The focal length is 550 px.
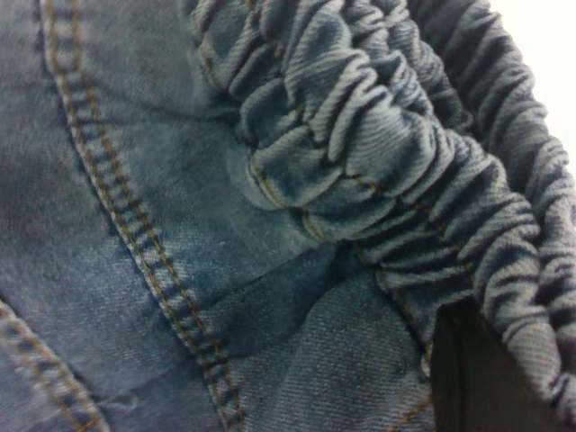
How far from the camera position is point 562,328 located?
109 millimetres

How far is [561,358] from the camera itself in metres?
0.100

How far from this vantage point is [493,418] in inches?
3.25

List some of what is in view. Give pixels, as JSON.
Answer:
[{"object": "ruched waistband", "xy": [378, 153]}]
